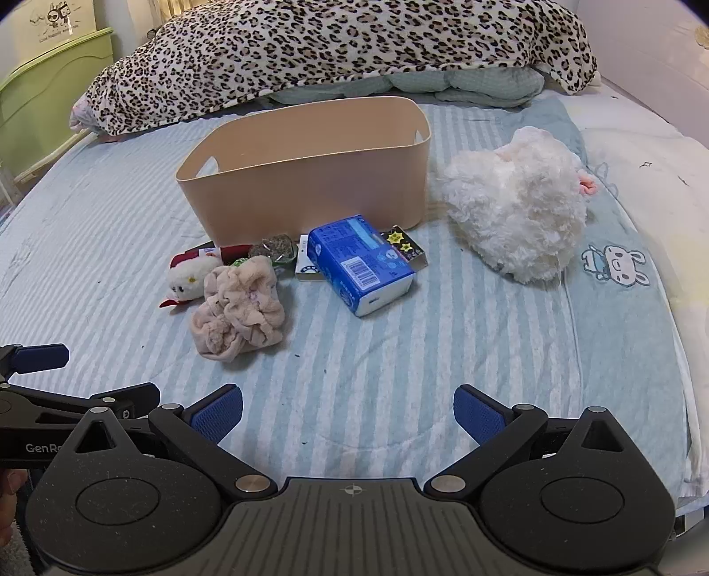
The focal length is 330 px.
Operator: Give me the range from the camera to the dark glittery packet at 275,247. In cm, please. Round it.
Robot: 35cm
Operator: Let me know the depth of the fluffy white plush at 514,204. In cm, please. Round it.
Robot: 29cm
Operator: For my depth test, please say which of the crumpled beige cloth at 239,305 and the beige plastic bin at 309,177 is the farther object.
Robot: the beige plastic bin
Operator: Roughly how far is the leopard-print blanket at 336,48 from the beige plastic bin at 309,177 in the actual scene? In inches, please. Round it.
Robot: 21in
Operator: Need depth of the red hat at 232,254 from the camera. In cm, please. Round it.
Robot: 36cm
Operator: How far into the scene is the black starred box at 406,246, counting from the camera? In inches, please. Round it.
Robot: 14in
